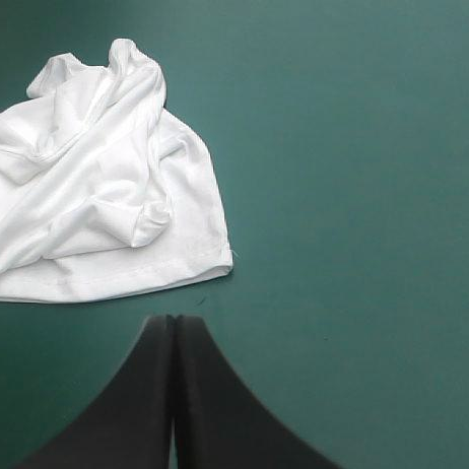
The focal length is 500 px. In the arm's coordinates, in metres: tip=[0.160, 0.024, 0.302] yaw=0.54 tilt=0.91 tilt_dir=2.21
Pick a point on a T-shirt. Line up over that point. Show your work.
T-shirt: at (48, 214)
Where the gripper would land: (214, 456)
Gap right in the picture ≈ -0.125 m
Gap up in the picture ≈ 0.171 m
Picture right, in the arm's axes = (cos(yaw), sin(yaw)) = (cos(0.54), sin(0.54)) = (0.858, 0.514)
Picture up, in the arm's axes = (-sin(yaw), cos(yaw)) = (-0.514, 0.858)
Move = gap right × picture right + gap up × picture up = -0.125 × (0.858, 0.514) + 0.171 × (-0.514, 0.858) = (-0.195, 0.082) m
New position = tip + move = (0.160, 0.024) + (-0.195, 0.082) = (-0.035, 0.106) m
Distance to move = √((-0.195)² + 0.082²) = 0.212 m
Lined up before moving (within 0.02 m)? 0.212 ≥ 0.02, so no
